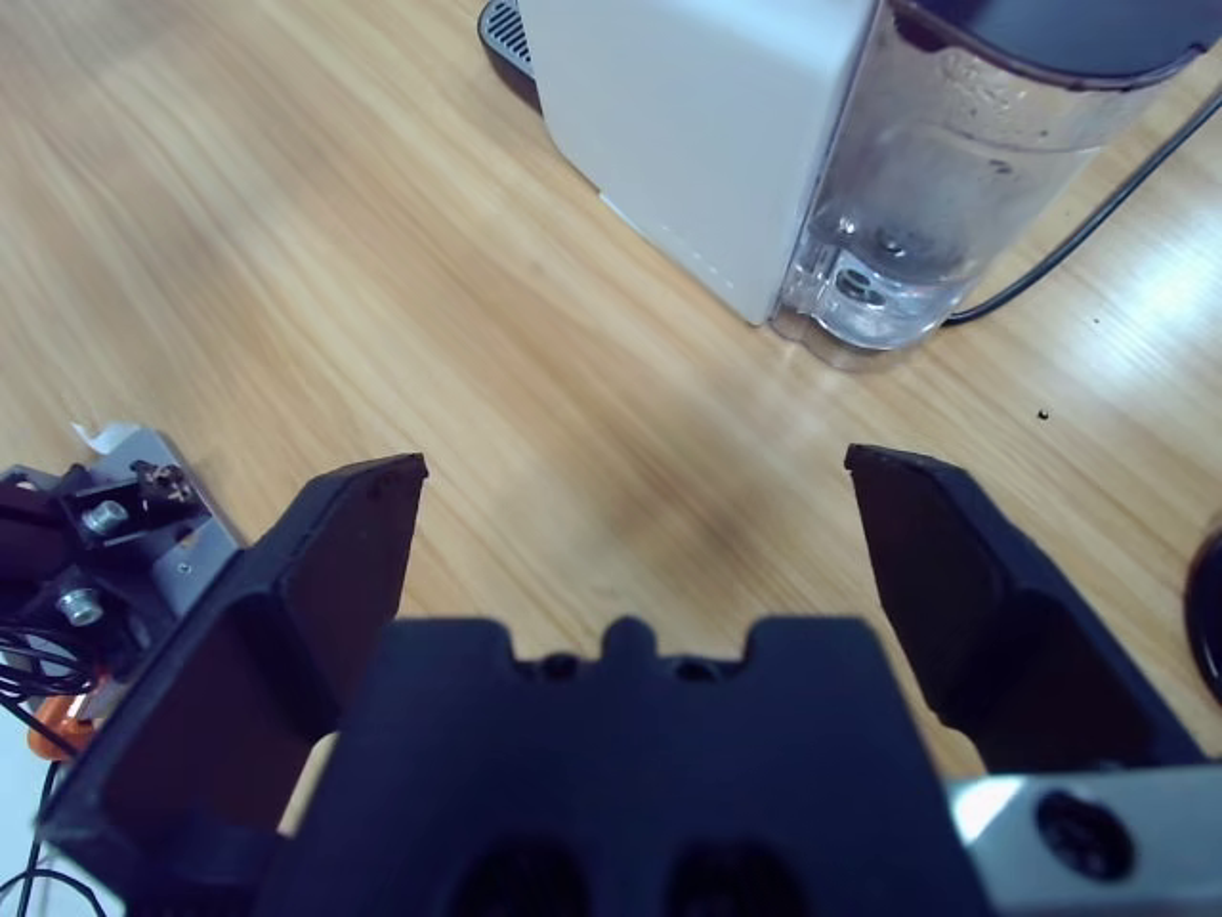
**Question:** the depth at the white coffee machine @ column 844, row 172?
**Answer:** Approximately 19.6 centimetres.

